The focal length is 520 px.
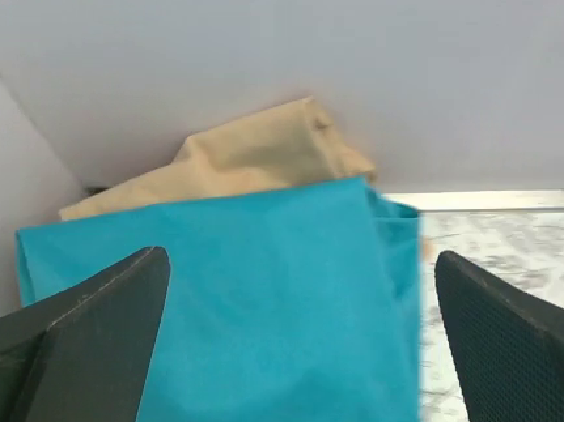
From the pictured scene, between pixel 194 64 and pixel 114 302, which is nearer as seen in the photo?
pixel 114 302

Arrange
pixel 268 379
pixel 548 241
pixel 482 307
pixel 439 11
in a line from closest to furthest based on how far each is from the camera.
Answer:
1. pixel 482 307
2. pixel 439 11
3. pixel 268 379
4. pixel 548 241

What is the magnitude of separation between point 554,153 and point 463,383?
40.6 centimetres

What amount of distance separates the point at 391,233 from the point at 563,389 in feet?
1.188

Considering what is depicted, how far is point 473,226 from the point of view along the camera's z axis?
0.487 meters

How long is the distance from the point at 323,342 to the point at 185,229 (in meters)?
0.127

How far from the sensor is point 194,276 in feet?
1.180

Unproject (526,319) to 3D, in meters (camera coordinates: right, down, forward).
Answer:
(0.044, 0.019, 0.090)

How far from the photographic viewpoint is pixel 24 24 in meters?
0.320

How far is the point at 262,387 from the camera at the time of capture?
13.53 inches

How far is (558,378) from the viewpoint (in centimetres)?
7.6

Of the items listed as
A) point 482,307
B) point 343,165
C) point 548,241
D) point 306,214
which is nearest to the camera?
point 482,307

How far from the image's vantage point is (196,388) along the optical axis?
33.4 centimetres

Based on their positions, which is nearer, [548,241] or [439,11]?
[439,11]

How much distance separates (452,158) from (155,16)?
288 millimetres

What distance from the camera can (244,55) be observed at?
1.139 feet

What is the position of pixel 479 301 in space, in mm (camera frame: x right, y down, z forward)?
(43, 20, 110)

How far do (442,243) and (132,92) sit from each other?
30.4cm

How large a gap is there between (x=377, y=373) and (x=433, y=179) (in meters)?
0.214

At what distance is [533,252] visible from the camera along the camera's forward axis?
0.475 meters

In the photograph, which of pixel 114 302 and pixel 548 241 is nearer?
pixel 114 302

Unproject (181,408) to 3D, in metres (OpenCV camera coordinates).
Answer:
(-0.063, 0.125, 0.330)

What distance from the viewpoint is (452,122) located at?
416 mm
